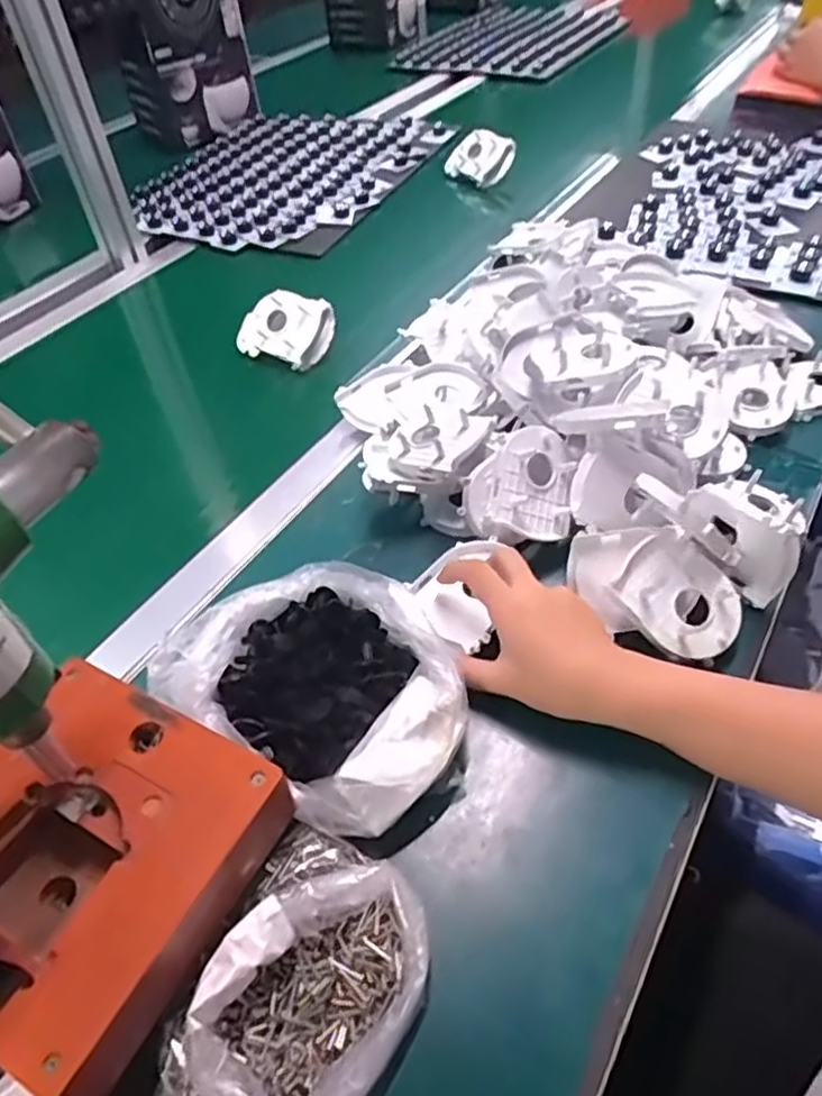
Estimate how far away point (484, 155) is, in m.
1.00
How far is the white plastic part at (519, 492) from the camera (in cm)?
52.1
